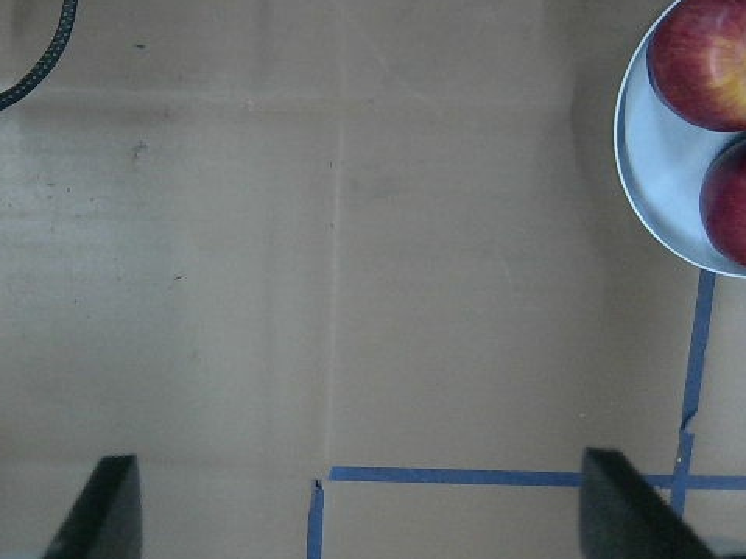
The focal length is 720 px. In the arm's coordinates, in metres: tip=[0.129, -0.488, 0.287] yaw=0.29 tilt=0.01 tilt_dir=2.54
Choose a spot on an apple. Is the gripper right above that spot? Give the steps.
Apple: pixel (723, 49)
Going straight down, the gripper lands at: (326, 254)
Offset right in the picture ≈ 0.194 m
Offset up in the picture ≈ 0.112 m
Picture right, in the arm's axes = (cos(yaw), sin(yaw)) = (cos(0.29), sin(0.29)) = (0.958, 0.286)
Picture up, in the arm's axes = (-sin(yaw), cos(yaw)) = (-0.286, 0.958)
Move = offset right · picture right + offset up · picture up = 0.194 · (0.958, 0.286) + 0.112 · (-0.286, 0.958) = (0.154, 0.163) m
New position = tip + move = (0.129, -0.488) + (0.154, 0.163) = (0.283, -0.325) m
Distance to move = √(0.154² + 0.163²) = 0.224 m
Lined up (within 0.02 m)? 0.224 ≥ 0.02, so no
